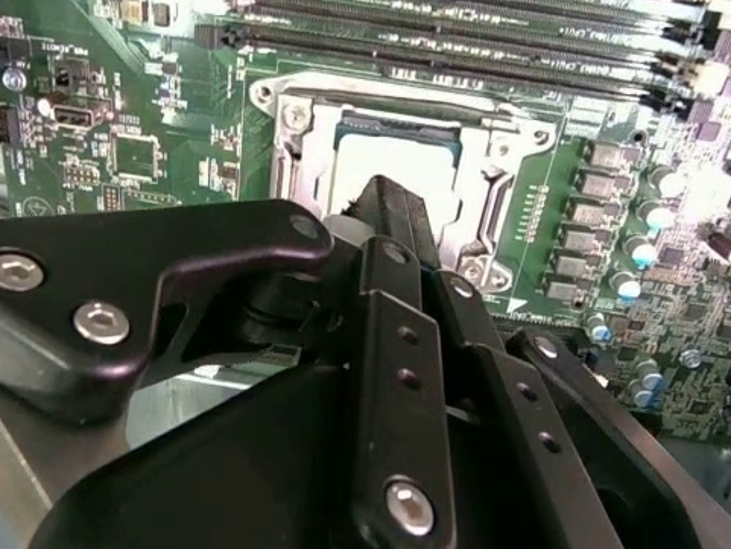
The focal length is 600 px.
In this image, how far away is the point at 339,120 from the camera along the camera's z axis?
0.648 ft

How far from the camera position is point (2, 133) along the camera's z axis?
0.207 m

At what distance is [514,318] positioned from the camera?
0.237m

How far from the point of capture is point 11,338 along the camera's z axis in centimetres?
6.7

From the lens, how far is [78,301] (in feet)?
0.242

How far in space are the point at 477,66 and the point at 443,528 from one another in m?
0.159

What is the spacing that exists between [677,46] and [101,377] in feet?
0.619

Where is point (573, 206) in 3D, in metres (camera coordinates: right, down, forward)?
(0.072, -0.024, 0.210)

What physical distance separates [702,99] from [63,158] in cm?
21.5

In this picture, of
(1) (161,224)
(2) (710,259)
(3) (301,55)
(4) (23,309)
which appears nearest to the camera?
(4) (23,309)

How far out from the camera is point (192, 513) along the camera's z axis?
0.205 ft

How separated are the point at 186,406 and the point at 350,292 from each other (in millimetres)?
159

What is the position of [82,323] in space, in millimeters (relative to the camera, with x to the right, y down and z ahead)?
(-34, 6, 71)

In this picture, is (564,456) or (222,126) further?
(222,126)

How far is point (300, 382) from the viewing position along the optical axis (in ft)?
0.286

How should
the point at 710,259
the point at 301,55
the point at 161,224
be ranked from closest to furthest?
the point at 161,224 → the point at 301,55 → the point at 710,259

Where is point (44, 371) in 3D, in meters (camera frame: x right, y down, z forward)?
(-0.037, 0.011, 0.067)

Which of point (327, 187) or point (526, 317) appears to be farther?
point (526, 317)

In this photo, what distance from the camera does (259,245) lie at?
103 mm

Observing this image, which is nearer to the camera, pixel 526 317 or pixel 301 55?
pixel 301 55

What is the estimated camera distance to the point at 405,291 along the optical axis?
0.111 metres

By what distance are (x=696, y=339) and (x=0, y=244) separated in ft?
0.795

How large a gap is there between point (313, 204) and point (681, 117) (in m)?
0.119
